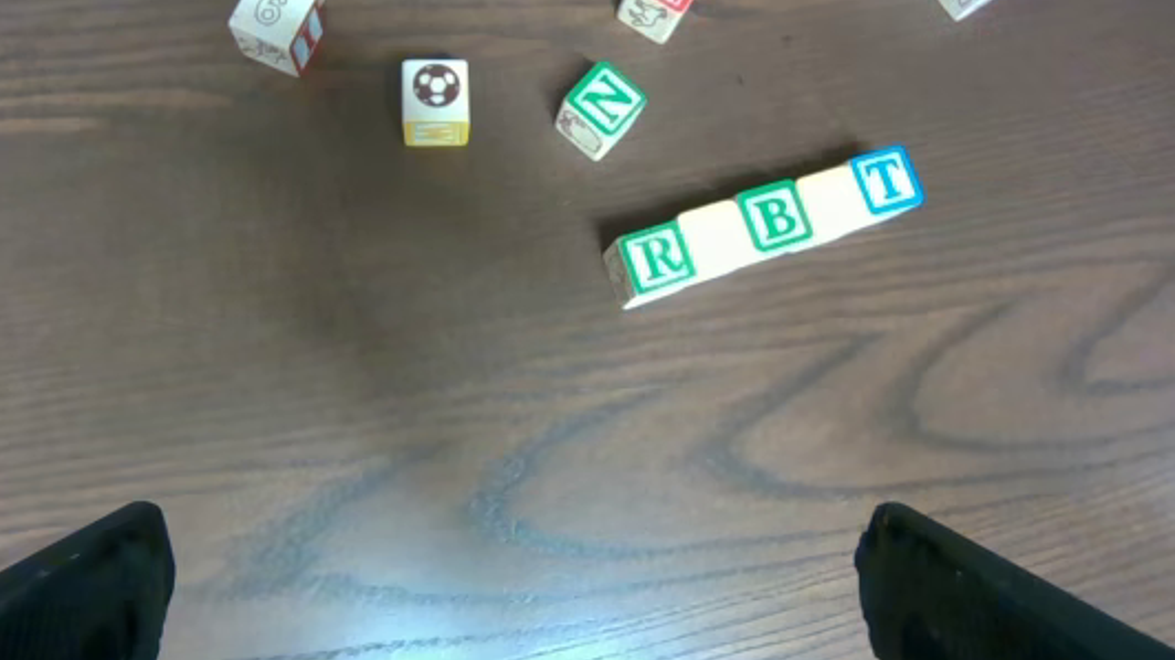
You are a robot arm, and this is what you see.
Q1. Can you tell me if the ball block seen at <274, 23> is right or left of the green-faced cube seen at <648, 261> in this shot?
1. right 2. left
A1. 2

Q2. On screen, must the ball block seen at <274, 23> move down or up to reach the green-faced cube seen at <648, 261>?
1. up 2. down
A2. 2

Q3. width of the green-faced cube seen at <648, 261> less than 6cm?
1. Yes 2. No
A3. 1

